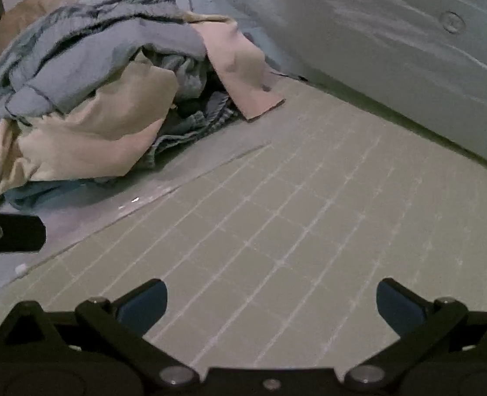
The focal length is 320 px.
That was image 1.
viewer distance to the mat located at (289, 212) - 30.4 cm.
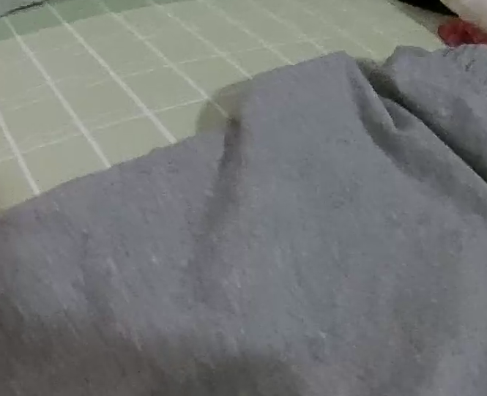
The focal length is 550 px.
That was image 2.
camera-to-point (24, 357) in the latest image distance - 16.6 cm.
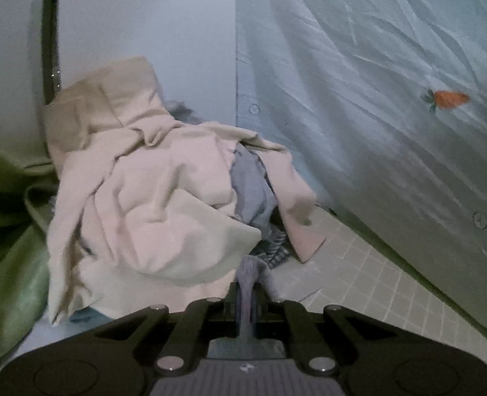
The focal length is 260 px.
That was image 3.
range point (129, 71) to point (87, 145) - 16.0 cm.
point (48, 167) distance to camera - 31.7 cm.
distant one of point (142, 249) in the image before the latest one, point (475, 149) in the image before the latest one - Point (475, 149) in the image before the latest one.
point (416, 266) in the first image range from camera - 24.4 cm.
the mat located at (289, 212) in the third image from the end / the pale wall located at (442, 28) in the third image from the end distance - 26.5 cm.
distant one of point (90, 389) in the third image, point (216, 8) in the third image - Point (216, 8) in the third image.
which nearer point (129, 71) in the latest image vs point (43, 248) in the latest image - Point (43, 248) in the latest image.
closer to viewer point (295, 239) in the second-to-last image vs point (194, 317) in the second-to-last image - Point (194, 317) in the second-to-last image.
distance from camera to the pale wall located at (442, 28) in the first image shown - 27.1 cm.
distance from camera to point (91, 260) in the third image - 23.2 cm.
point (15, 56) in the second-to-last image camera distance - 33.6 cm.
